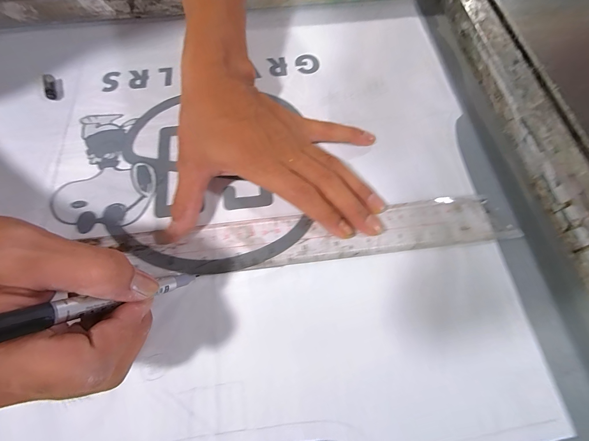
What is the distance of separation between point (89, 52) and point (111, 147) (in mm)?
133

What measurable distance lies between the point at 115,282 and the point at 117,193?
0.127 metres

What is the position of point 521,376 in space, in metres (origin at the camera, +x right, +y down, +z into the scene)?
(0.148, 0.102, 0.186)

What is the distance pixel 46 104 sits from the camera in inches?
10.87

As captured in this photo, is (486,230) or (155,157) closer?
(486,230)

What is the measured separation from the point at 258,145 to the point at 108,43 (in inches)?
9.63

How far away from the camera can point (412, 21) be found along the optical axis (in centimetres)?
32.3

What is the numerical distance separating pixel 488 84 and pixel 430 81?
5.3 centimetres

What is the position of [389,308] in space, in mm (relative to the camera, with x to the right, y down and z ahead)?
(69, 64, 208)

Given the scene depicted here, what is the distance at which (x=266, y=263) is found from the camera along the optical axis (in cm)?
21.8

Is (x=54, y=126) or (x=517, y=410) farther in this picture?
(x=54, y=126)

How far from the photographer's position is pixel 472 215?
230mm

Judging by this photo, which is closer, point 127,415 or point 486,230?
point 127,415

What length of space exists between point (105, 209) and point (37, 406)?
13.8 centimetres

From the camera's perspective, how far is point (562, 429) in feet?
0.574

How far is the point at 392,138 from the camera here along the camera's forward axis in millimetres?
260

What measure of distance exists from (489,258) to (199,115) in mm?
245

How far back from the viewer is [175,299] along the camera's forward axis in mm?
207

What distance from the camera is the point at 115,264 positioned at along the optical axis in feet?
0.477

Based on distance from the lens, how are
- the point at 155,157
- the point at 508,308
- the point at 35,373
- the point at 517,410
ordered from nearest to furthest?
the point at 35,373, the point at 517,410, the point at 508,308, the point at 155,157

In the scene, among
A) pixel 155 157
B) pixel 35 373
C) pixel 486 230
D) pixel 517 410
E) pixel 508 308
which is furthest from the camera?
pixel 155 157

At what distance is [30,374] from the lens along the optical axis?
4.48 inches

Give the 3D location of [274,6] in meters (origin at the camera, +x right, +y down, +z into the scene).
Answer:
(-0.023, -0.250, 0.332)
